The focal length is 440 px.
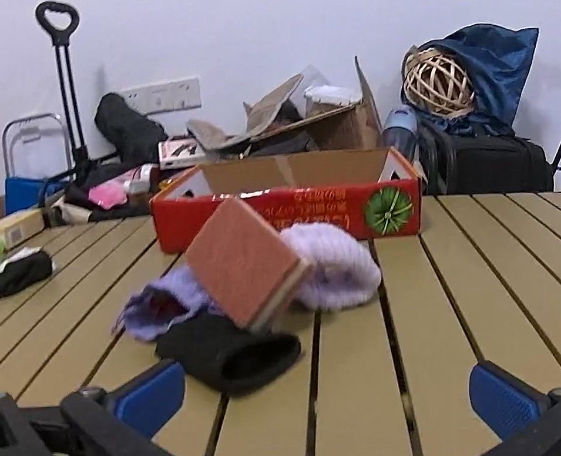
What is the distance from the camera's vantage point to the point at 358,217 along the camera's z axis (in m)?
0.514

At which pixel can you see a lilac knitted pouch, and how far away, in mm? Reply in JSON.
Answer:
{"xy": [331, 270], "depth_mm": 358}

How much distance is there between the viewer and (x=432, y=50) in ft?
3.353

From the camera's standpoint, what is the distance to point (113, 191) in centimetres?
92.4

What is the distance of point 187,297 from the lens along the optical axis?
34.2 centimetres

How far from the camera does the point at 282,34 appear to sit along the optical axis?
1175mm

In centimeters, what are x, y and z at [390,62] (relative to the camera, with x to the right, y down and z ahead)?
(30.6, -48.1, 116.5)

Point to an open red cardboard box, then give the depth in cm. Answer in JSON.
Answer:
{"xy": [293, 205], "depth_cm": 51.5}

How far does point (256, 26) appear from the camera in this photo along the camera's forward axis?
1175 mm

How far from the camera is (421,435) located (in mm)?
222

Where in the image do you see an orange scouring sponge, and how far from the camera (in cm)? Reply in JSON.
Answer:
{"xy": [243, 262], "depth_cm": 33.7}

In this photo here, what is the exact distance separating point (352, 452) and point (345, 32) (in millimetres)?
1167

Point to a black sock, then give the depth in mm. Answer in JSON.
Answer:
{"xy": [234, 352], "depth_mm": 284}

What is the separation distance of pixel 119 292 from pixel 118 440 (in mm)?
426

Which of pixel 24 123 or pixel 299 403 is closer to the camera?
pixel 299 403

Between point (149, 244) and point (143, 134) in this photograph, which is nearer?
point (149, 244)

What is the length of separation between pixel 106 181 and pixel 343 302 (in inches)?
30.70

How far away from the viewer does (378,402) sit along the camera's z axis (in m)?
0.255

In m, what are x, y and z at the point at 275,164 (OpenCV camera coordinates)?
(-0.009, -0.107, 0.736)

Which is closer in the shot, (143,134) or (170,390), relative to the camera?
(170,390)

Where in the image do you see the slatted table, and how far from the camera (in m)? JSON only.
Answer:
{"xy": [534, 296], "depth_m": 0.345}

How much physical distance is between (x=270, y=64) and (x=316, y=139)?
0.458 m
